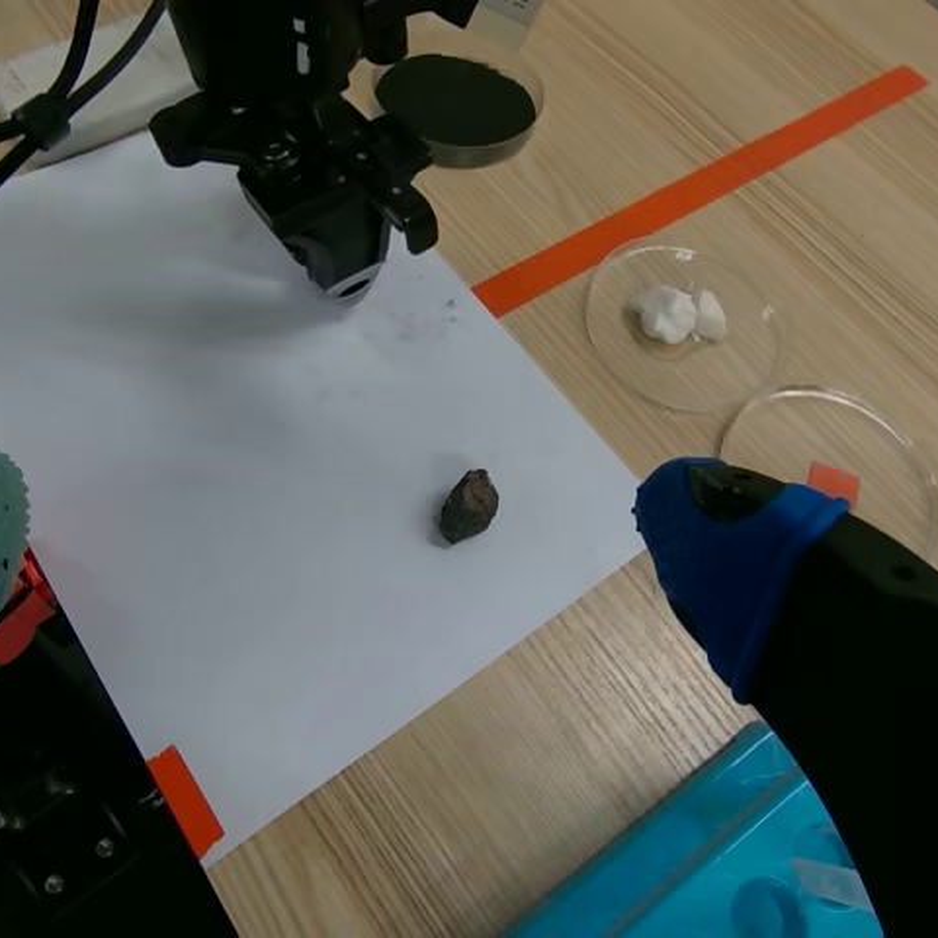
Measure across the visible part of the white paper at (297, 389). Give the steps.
Actual size ≈ 21.1 cm
Edge pixels: (46, 570), (456, 276)
Apparent size = √((456 − 46)² + (570 − 276)²) = 505 px
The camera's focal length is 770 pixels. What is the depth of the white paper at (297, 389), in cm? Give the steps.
Distance = focal length × actual size / apparent size = 770 × 21.1 / 505 = 32.2 cm
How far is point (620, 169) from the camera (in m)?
0.39
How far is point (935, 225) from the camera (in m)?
0.39
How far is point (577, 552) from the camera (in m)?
0.30
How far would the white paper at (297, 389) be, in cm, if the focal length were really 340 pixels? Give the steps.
Distance = focal length × actual size / apparent size = 340 × 21.1 / 505 = 14.2 cm
